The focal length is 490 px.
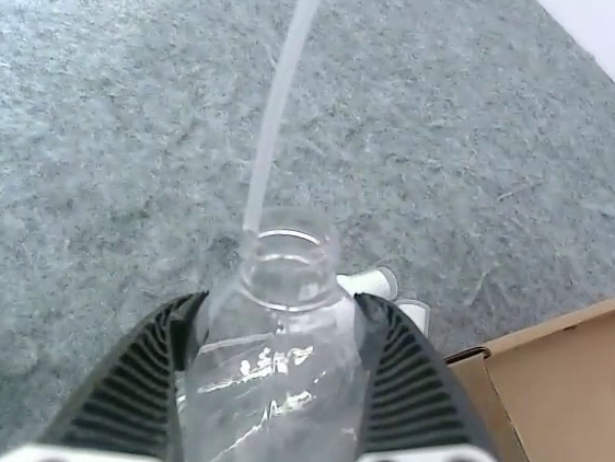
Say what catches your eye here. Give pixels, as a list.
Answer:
- open bottle (273,368)

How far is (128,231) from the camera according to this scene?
0.236m

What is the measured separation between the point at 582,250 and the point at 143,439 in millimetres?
301

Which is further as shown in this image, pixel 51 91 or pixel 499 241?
pixel 499 241

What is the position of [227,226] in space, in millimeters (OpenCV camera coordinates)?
(-41, -3, 250)

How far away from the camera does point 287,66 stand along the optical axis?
30.4 cm

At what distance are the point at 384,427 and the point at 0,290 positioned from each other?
0.190 meters

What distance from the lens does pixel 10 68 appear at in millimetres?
257

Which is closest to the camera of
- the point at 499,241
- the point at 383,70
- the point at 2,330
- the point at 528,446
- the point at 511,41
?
the point at 2,330

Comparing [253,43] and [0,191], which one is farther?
[253,43]

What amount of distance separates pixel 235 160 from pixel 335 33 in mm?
129

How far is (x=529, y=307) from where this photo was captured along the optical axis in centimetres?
27.8

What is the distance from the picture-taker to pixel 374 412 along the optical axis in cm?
9.1

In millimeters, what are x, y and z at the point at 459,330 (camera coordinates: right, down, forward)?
(79, 52, 260)

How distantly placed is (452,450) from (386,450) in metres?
0.010

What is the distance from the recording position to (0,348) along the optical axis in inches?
7.93

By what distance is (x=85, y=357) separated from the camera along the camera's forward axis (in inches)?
8.19

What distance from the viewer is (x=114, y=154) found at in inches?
9.88
